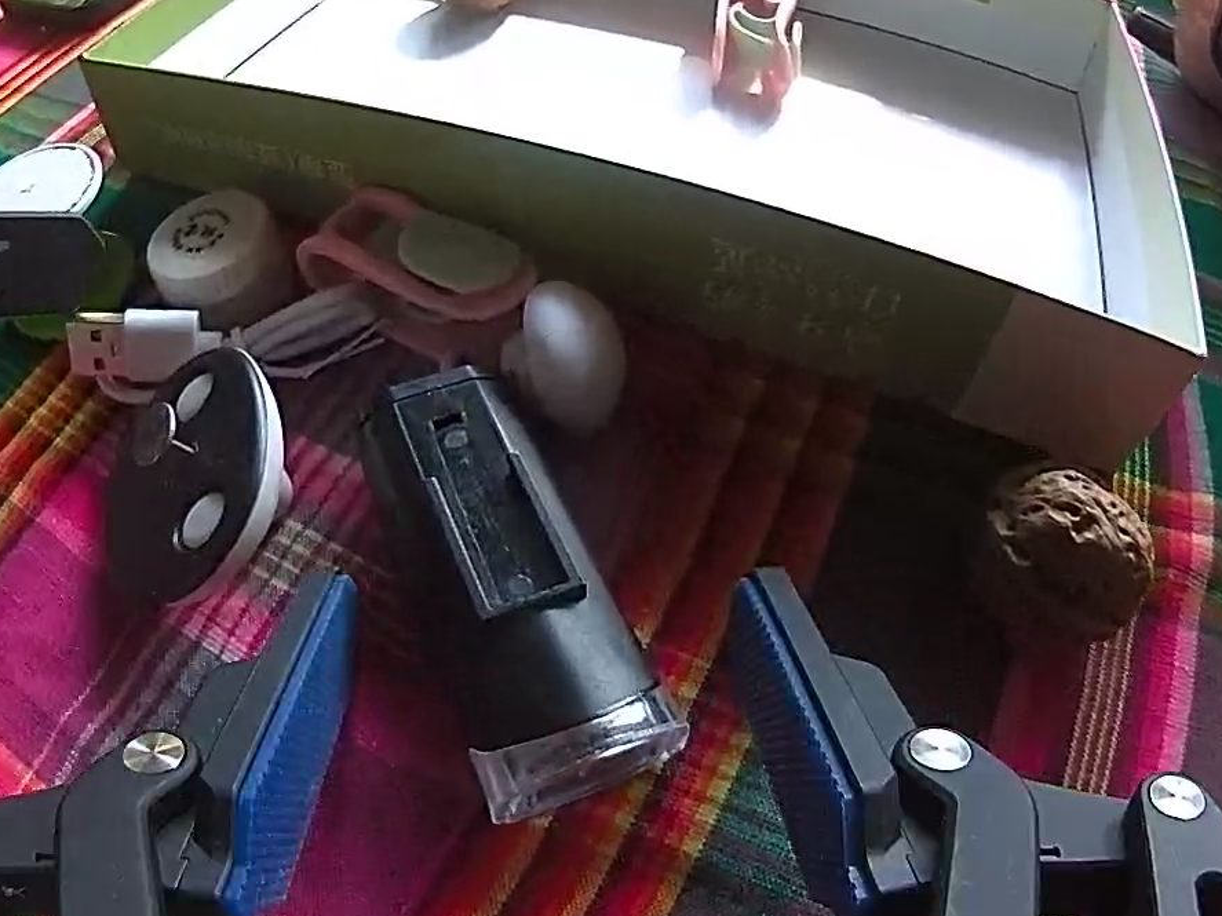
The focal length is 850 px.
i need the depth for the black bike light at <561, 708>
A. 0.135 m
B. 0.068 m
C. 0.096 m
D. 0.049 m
C.
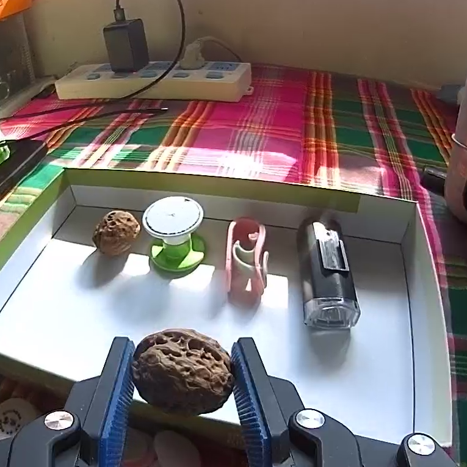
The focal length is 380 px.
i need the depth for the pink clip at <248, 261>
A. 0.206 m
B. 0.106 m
A.
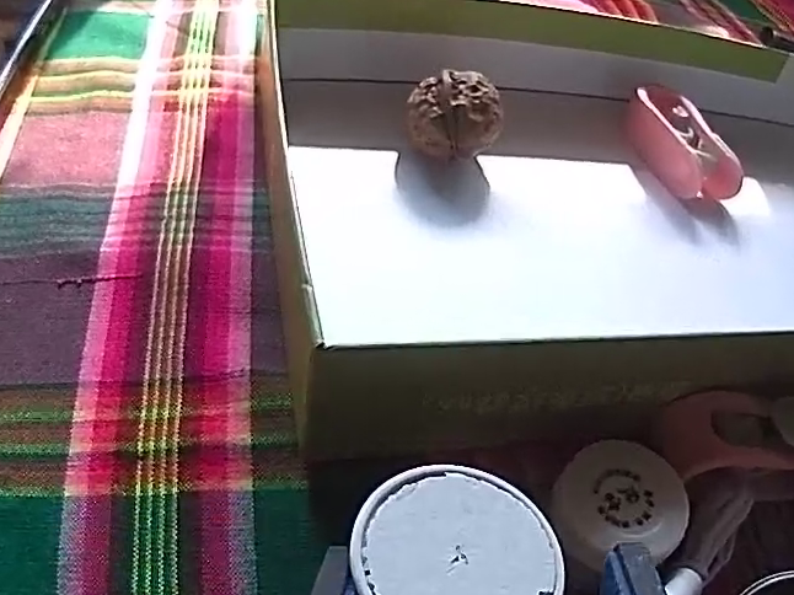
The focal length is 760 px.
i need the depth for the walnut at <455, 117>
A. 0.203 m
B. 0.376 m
A.
